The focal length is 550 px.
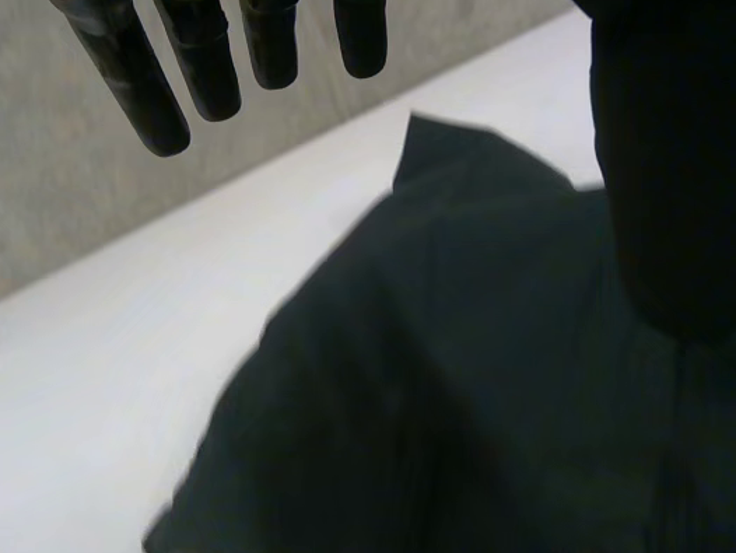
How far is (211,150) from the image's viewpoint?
0.687 m

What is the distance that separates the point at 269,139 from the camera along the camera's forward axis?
70.7 centimetres

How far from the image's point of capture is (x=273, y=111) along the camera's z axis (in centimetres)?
69.5

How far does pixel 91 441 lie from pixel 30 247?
1.104ft

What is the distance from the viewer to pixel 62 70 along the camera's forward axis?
1.951 ft

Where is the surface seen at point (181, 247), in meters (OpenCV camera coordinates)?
(-0.209, -0.033, 0.614)

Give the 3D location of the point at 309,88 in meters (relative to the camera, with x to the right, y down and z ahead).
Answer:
(-0.075, -0.242, 0.700)

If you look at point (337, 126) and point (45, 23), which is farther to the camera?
point (337, 126)

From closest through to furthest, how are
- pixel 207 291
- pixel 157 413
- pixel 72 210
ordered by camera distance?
1. pixel 157 413
2. pixel 207 291
3. pixel 72 210

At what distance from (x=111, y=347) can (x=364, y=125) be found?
0.399 meters

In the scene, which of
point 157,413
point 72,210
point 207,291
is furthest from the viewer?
point 72,210

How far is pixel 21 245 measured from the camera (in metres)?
0.653

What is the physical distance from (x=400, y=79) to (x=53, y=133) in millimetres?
432

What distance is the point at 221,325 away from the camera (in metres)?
0.482

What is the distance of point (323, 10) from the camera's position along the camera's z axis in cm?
66.7

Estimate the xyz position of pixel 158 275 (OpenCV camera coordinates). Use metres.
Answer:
(-0.222, -0.002, 0.585)

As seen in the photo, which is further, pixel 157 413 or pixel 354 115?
pixel 354 115

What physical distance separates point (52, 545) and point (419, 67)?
2.157 ft

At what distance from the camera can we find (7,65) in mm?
575

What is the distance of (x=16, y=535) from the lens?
0.389 m

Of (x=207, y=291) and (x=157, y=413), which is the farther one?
(x=207, y=291)

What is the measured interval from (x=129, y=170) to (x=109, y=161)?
0.91 inches

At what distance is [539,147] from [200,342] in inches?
14.55
